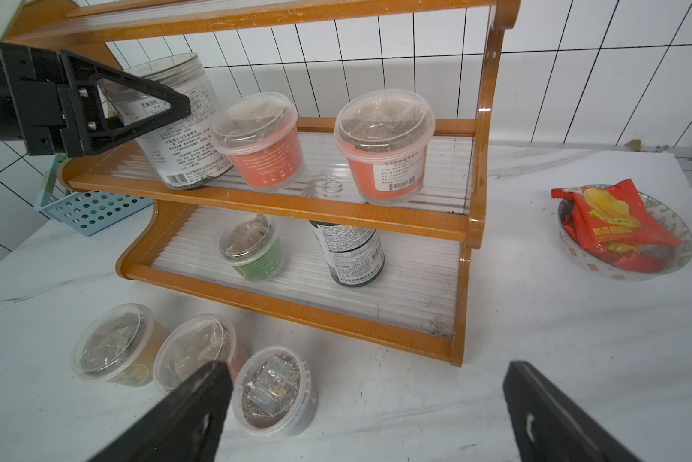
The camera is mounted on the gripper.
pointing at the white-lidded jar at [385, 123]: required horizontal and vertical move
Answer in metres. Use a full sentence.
In the plane at right angles to the fingers, the tool must move to align with the white-lidded jar at [385, 123] by 0.012 meters right and 0.045 meters up.
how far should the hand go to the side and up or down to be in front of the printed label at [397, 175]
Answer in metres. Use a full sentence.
The end effector points straight at the printed label at [397, 175] after shifting 0.021 meters right and 0.012 meters up.
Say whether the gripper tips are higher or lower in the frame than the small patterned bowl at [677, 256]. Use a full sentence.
The gripper tips are lower in the frame.
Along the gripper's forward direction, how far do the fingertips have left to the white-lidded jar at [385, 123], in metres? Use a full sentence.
Projected onto the approach axis, the distance from the fingertips to the white-lidded jar at [385, 123] comes to 0.167 meters.
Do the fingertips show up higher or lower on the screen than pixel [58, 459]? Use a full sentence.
The fingertips are higher in the photo.
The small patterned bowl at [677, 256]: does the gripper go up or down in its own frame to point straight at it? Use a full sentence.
In the gripper frame, the vertical direction toward the small patterned bowl at [677, 256] is down.
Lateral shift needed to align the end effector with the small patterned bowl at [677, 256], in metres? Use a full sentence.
The left/right displacement of the small patterned bowl at [677, 256] relative to the tool tip is 0.310 meters right.
